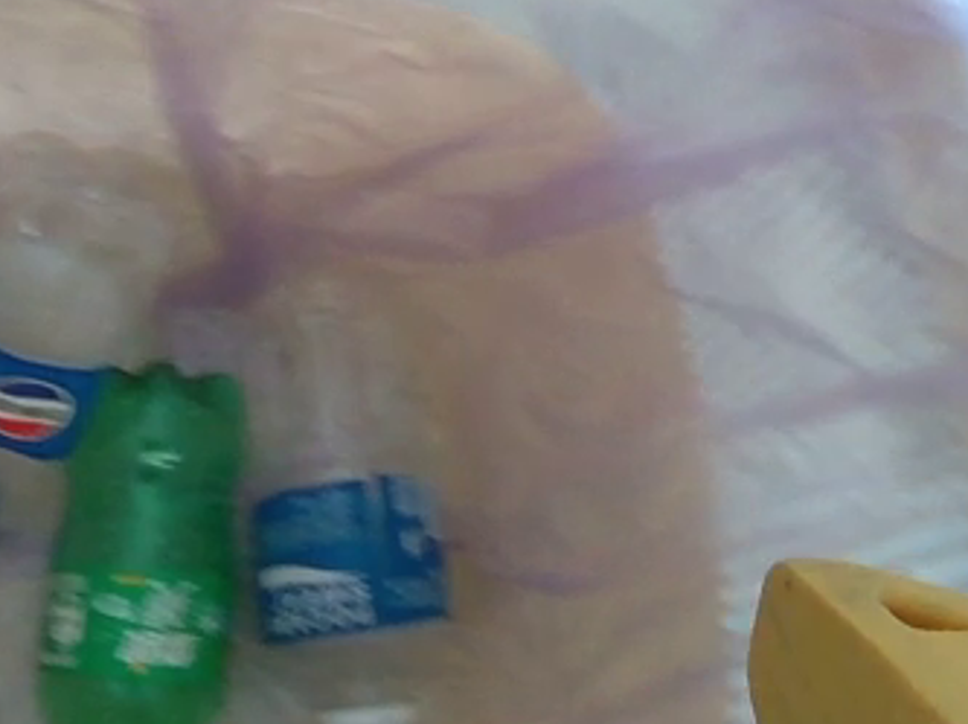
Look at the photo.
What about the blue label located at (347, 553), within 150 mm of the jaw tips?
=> no
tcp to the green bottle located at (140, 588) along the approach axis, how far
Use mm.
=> 190
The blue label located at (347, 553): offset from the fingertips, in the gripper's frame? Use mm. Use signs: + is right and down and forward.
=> (5, 180, 205)
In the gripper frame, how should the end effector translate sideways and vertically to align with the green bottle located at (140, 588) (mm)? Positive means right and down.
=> (-57, 181)
